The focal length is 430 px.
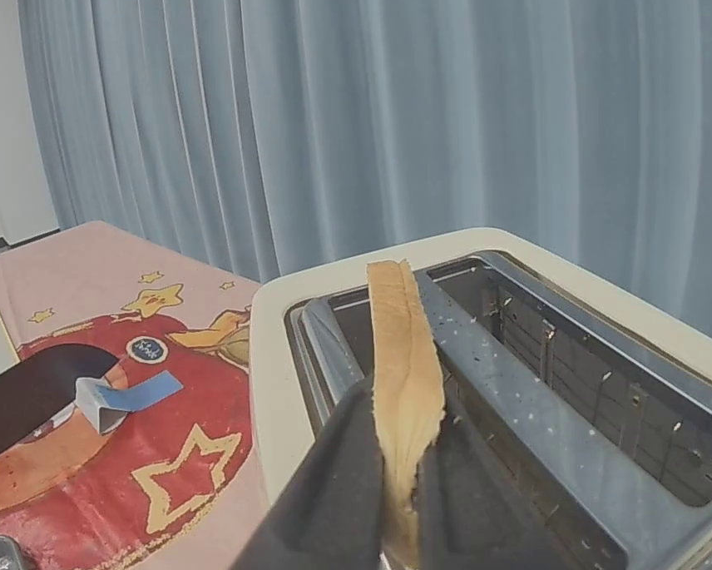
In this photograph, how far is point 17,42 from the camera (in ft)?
8.447

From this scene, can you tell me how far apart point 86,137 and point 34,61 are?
117.8 cm

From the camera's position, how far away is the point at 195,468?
0.999 ft

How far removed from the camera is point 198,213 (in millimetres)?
1538

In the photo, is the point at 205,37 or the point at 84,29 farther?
the point at 84,29

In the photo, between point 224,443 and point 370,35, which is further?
point 370,35

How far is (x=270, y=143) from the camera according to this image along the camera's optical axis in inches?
43.55

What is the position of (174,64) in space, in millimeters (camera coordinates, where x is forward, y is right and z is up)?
(1298, -646, 716)

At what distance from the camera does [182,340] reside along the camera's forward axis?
455 mm

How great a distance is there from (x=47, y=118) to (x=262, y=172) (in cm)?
248.7

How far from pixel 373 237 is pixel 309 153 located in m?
0.278

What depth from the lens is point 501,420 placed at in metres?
0.106

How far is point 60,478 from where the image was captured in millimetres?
295

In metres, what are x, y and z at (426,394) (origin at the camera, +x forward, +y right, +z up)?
(0.087, 0.014, -0.022)

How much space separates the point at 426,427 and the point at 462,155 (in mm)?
798

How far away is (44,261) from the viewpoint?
2.348ft

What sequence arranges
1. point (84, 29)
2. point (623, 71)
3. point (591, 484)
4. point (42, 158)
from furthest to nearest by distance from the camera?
point (42, 158) → point (84, 29) → point (623, 71) → point (591, 484)
